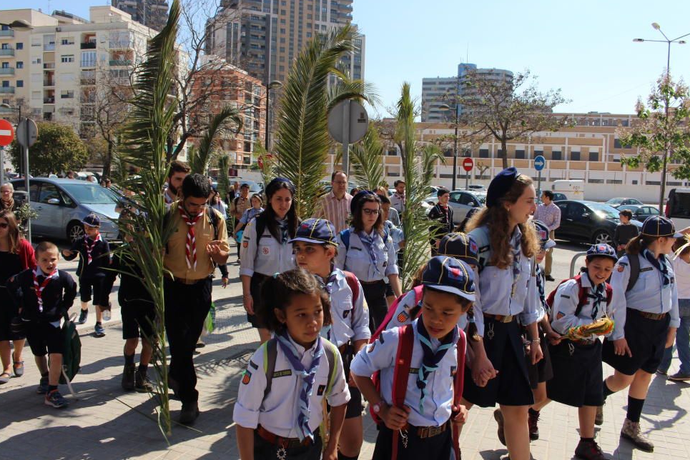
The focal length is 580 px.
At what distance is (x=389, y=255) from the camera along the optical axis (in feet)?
16.3

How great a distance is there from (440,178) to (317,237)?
59248 millimetres

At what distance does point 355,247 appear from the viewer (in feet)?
15.6

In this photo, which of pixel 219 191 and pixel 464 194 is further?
pixel 464 194

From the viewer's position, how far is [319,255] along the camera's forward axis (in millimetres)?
3308

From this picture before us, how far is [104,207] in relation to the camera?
14597 millimetres

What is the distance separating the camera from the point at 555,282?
1209 centimetres

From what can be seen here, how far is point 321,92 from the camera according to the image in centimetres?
638

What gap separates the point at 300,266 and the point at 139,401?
2.56m

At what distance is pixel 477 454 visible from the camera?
4175 mm

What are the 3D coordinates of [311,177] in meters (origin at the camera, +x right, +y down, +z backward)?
(-0.37, -0.57, -6.28)

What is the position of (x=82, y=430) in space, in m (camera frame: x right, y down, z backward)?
(-1.98, 1.51, -4.36)

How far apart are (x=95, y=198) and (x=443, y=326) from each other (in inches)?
554

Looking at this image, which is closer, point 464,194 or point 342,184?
point 342,184

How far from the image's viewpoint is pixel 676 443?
4510 mm

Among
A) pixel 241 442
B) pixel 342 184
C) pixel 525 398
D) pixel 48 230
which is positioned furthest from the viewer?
pixel 48 230

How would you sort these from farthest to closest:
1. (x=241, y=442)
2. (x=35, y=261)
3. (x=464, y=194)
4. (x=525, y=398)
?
(x=464, y=194)
(x=35, y=261)
(x=525, y=398)
(x=241, y=442)

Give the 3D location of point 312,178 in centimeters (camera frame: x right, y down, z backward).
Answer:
(-36, -57, -628)

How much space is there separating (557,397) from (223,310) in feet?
19.6

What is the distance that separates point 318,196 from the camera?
6474 millimetres

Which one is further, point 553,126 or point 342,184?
point 553,126

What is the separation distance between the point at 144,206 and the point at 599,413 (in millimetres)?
4039

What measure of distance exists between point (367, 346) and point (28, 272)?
3.71 metres
